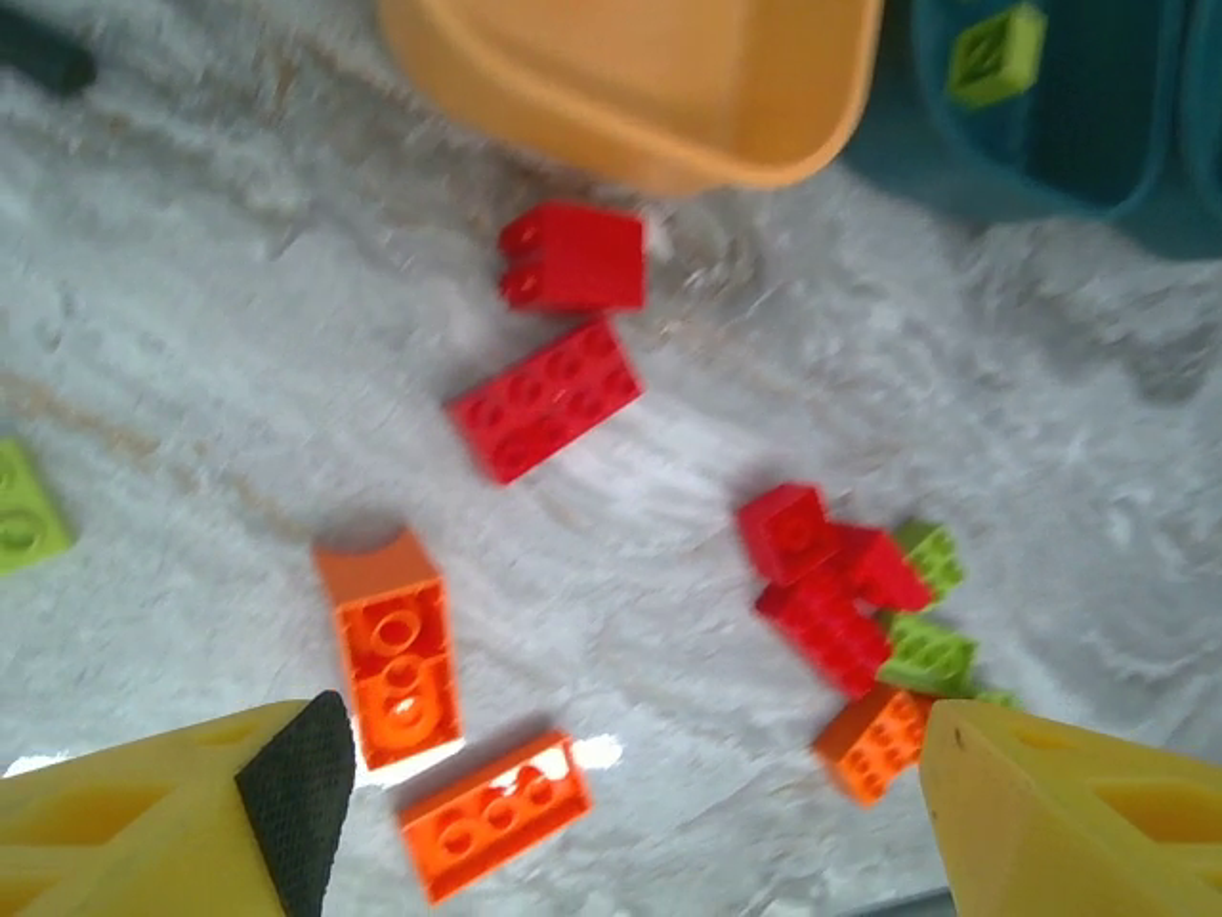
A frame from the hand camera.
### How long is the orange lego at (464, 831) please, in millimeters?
It's 63 mm long.

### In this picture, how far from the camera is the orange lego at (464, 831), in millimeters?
About 259 mm.

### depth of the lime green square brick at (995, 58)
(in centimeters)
34.3 cm or so.

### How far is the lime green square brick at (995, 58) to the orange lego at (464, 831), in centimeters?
Looks like 39.8 cm.

